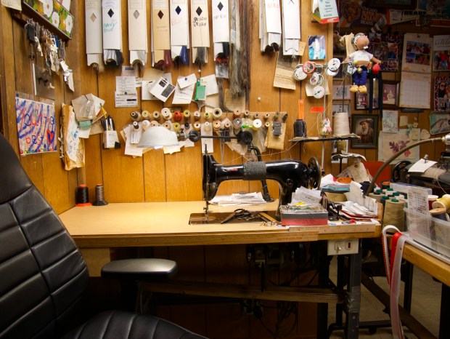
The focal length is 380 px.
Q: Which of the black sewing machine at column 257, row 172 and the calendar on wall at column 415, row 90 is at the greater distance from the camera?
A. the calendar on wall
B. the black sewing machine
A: A
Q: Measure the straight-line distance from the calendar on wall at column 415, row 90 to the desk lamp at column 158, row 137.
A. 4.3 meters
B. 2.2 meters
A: B
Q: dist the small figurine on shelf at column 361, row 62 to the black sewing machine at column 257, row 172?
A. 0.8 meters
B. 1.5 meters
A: A
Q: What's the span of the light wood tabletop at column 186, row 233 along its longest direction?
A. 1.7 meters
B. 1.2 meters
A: B
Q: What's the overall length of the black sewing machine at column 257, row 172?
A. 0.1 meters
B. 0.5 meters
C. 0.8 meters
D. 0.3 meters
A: B
